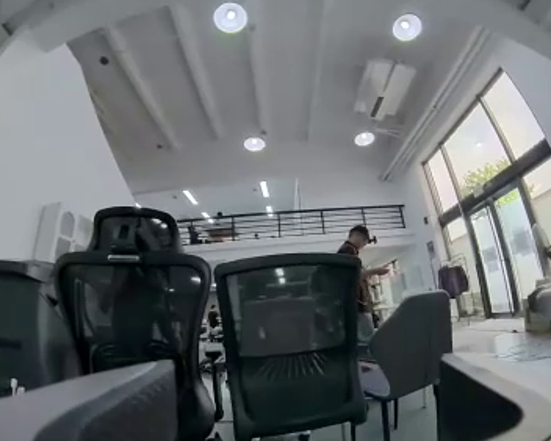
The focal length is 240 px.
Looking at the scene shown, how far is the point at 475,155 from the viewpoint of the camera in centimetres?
396.9

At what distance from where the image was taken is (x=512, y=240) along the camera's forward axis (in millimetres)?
3012

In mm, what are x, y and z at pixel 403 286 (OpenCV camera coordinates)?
(3667, 1897, 5948)

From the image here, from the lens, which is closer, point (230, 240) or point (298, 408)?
point (298, 408)

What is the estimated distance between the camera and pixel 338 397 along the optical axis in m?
0.635

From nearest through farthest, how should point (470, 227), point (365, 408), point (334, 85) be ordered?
1. point (365, 408)
2. point (470, 227)
3. point (334, 85)

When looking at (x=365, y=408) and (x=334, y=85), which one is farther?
(x=334, y=85)

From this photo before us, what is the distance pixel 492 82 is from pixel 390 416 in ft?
18.725

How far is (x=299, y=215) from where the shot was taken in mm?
6664

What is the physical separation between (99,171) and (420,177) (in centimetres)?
689.8

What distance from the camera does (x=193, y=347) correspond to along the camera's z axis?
2.309ft

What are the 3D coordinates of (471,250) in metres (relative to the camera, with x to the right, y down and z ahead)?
(4.280, 0.586, 4.040)

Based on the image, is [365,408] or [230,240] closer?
[365,408]

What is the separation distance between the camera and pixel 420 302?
29.83 inches

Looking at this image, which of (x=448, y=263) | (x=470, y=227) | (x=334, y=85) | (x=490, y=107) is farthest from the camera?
(x=334, y=85)

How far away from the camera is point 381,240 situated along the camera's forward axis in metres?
6.156

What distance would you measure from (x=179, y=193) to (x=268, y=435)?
7086 mm

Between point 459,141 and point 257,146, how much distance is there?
4980 mm

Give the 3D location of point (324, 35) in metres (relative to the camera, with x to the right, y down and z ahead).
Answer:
(0.877, -3.831, 4.131)

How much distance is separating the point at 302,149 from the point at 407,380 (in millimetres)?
6962

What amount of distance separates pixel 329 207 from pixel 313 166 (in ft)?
4.417

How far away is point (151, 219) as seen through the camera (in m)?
0.734

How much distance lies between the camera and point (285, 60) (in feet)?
15.930
